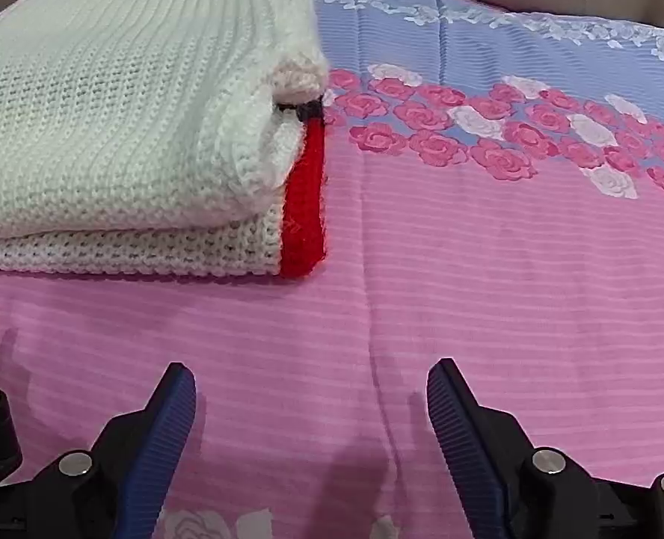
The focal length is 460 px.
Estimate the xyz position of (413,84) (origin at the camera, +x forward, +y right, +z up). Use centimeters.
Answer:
(27.7, 5.3, 11.7)

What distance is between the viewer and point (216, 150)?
0.146 meters

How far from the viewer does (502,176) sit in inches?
8.60

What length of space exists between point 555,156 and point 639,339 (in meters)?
0.120

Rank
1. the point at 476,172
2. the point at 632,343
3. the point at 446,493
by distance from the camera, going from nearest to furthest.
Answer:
the point at 446,493, the point at 632,343, the point at 476,172

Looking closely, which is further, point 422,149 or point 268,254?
point 422,149

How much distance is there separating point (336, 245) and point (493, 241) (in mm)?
68

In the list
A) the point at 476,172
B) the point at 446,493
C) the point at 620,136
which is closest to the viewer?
the point at 446,493

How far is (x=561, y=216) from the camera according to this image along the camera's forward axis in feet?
0.662

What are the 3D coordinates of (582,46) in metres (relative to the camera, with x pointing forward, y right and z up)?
(0.354, 0.237, 0.206)

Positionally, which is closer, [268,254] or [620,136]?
[268,254]

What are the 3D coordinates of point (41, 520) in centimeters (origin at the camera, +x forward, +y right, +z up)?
(5.9, -4.8, -4.3)

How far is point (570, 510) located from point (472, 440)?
29mm

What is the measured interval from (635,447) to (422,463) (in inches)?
3.10

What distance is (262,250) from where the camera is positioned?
16.6cm

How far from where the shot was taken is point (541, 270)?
180 millimetres

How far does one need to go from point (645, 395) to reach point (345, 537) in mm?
119

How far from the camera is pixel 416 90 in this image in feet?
0.894

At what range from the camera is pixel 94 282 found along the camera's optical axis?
0.169 metres

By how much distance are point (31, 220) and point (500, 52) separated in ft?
1.131

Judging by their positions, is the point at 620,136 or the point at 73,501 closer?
the point at 73,501

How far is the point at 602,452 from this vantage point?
0.425 ft

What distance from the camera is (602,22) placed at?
0.393 m
